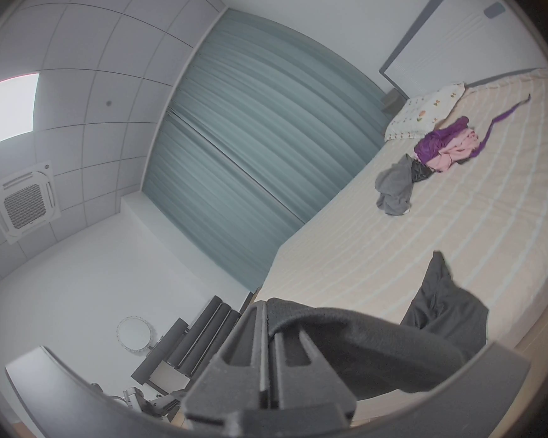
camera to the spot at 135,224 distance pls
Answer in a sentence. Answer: The spot at 135,224 lies at roughly 2.28 m from the camera.
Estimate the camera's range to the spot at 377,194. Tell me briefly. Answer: The camera depth at the spot at 377,194 is 0.79 m.
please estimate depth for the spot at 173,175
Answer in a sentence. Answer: In this image, the depth of the spot at 173,175 is roughly 2.22 m.
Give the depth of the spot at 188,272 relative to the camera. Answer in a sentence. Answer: Looking through the camera, the spot at 188,272 is about 2.31 m away.
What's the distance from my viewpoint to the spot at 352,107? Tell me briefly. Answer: The spot at 352,107 sits 1.38 m from the camera.
